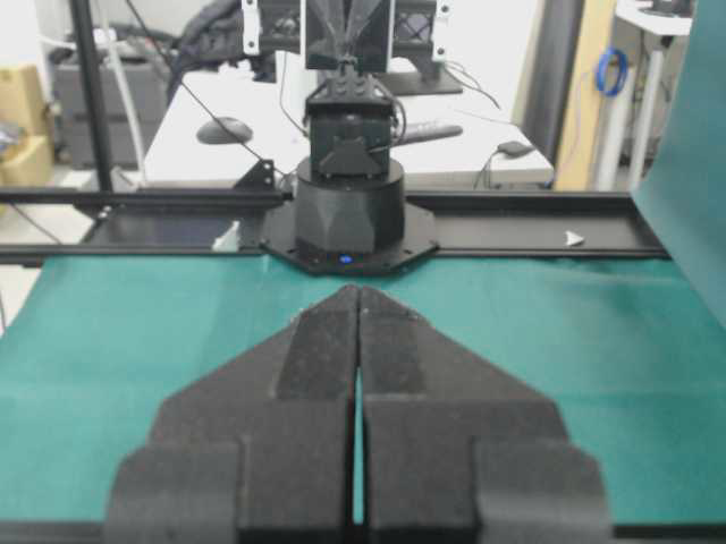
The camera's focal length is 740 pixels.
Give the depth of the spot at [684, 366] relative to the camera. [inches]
25.7 in

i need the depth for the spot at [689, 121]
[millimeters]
692 mm

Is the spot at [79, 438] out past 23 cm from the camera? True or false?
true

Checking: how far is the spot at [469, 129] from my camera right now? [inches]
50.1 in

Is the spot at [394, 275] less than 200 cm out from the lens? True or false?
true

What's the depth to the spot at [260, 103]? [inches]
54.1 in

